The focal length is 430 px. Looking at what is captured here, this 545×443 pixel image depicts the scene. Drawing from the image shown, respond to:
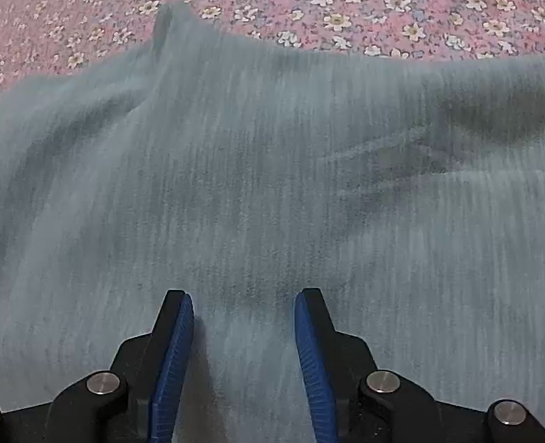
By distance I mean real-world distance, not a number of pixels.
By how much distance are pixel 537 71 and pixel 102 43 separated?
0.680ft

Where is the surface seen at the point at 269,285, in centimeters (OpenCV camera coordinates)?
(-0.1, 1.9, 12.4)

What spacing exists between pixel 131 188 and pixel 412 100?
99mm

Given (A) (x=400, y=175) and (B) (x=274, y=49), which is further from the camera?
(B) (x=274, y=49)

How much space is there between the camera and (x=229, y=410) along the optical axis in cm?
11.2

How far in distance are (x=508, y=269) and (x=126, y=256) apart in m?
0.120

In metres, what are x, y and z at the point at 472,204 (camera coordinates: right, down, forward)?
(0.062, -0.005, 0.121)

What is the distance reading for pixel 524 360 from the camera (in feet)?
0.329

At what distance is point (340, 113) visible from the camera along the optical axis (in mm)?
134

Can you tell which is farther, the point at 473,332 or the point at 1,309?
the point at 1,309

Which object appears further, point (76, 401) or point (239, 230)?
point (239, 230)

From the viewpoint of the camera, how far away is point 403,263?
12.0 centimetres

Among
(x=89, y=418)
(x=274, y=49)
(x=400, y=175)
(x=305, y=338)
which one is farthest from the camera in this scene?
(x=274, y=49)

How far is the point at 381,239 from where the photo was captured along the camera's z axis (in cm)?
12.4

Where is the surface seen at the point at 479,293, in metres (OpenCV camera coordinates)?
(0.059, 0.021, 0.111)

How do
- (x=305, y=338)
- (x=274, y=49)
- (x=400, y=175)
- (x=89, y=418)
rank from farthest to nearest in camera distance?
(x=274, y=49)
(x=400, y=175)
(x=305, y=338)
(x=89, y=418)

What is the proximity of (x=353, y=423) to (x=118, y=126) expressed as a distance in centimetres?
13.5

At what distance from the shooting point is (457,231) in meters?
0.119

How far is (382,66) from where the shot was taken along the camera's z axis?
13.9 centimetres

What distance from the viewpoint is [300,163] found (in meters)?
0.133

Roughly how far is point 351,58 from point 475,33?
0.058 m

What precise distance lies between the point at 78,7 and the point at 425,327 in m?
0.264

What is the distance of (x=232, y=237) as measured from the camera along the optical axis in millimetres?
130
